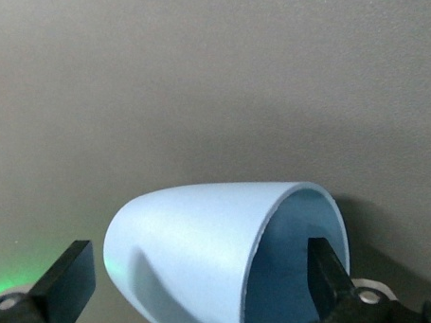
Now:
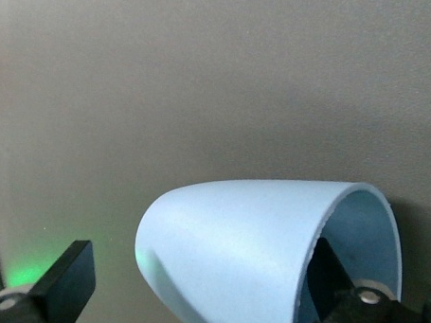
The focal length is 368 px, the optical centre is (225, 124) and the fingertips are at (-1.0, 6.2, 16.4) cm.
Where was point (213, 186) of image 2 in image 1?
[174, 191]
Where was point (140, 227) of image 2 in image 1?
[108, 234]
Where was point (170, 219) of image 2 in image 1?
[135, 224]
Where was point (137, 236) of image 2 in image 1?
[105, 242]
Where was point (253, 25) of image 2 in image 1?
[210, 38]
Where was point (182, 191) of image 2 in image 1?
[147, 197]
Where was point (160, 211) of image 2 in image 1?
[126, 217]
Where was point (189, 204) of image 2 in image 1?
[153, 208]
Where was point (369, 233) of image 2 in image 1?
[319, 229]
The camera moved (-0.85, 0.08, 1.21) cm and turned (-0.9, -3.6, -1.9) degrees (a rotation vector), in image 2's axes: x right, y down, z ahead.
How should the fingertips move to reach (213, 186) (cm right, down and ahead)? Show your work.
Match in image 1: (174, 191)
Lens distortion: small
Without the rotation = (174, 191) rotated by (0.9, 3.6, 1.9) degrees = (195, 183)
Shift in x = 195 − 213 = -18 px
Pixels from centre = 195 − 225 = -30 px
Depth = (focal length × move right − pixels from centre × move ahead) / shift = (368 × (-0.85) − (-30) × 1.21) / (-18) = (-312.8 − (-36.3)) / (-18) = -276.5 / (-18) = 15.4 cm
Right of the camera = (x − centre x) × depth / focal length = (213 − 225) × 15.4 / 368 = -0.5 cm
Down from the camera = (y − centre y) × depth / focal length = (186 − 124) × 15.4 / 368 = 2.6 cm
Offset = (right, down, depth) − fingertips = (-0.5, 2.6, 15.4) − (-1.0, 6.2, 16.4) = (0.5, -3.6, -1.0) cm
Would closing now pinch that exact spot? no
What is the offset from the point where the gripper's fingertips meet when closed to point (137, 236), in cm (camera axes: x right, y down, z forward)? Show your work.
Match in image 1: (105, 242)
Lens distortion: small, but the point shifts too little to triangulate reliably
Depth by eye ≈ 17.1 cm
Right of the camera = (x − centre x) × depth / focal length = (137 − 225) × 17.1 / 368 = -4.1 cm
Down from the camera = (y − centre y) × depth / focal length = (236 − 124) × 17.1 / 368 = 5.2 cm
Offset = (right, down, depth) − fingertips = (-4.1, 5.2, 17.1) − (-1.0, 6.2, 16.4) = (-3.1, -1.0, 0.7) cm
Would closing now pinch that exact spot? maybe
